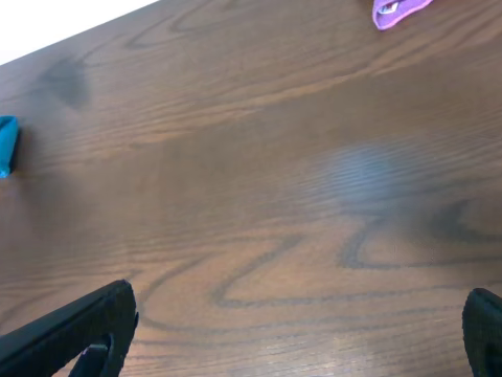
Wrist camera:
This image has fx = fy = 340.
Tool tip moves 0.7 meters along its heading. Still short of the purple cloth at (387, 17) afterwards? no
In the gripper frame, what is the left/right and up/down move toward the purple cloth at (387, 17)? right 0.112 meters, then up 0.089 meters
